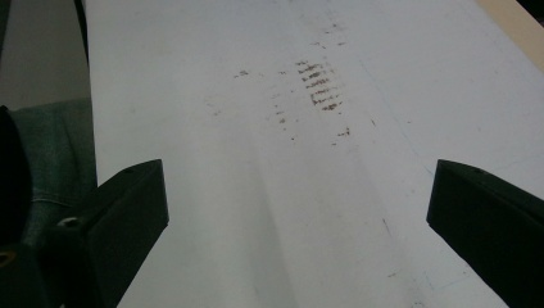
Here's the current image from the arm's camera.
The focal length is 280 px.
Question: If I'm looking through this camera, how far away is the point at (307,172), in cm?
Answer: Measured from the camera, the point at (307,172) is 26.4 centimetres away.

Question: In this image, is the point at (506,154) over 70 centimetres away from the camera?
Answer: No

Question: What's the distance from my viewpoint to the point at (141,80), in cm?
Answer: The range from the camera to the point at (141,80) is 30.3 centimetres.

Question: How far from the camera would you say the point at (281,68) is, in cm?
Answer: The point at (281,68) appears at a camera distance of 31.6 centimetres.

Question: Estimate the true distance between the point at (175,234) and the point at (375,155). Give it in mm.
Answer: In the real scene, the point at (175,234) and the point at (375,155) are separated by 199 millimetres, point to point.

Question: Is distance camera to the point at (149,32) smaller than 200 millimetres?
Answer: No

